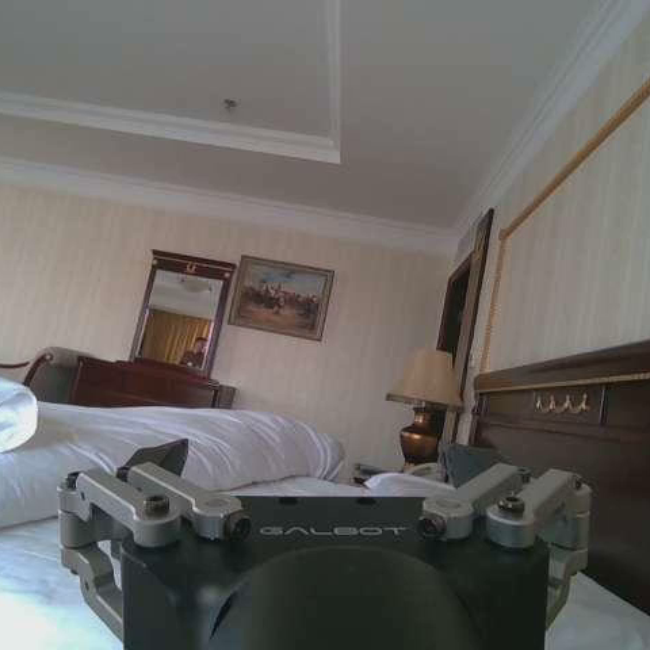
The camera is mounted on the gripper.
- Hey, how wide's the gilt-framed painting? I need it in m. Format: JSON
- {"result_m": 0.79}
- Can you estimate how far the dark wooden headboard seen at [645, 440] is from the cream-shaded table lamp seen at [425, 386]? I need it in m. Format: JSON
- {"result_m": 1.78}
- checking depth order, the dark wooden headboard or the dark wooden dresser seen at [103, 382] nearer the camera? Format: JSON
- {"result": "dark wooden headboard"}
